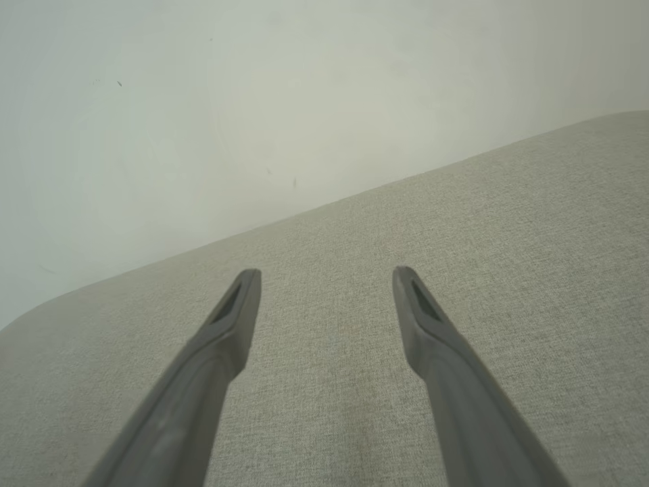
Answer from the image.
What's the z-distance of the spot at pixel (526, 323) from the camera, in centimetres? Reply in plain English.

The distance between the lens and the spot at pixel (526, 323) is 18.2 centimetres.

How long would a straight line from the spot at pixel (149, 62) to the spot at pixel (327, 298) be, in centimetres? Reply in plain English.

The distance of the spot at pixel (149, 62) from the spot at pixel (327, 298) is about 49.6 centimetres.

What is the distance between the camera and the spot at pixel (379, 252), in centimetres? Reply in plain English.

The depth of the spot at pixel (379, 252) is 29.1 centimetres.

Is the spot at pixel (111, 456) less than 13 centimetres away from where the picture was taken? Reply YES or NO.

YES

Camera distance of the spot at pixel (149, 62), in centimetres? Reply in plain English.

The spot at pixel (149, 62) appears at a camera distance of 52.8 centimetres.

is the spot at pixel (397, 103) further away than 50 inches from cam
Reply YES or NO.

NO

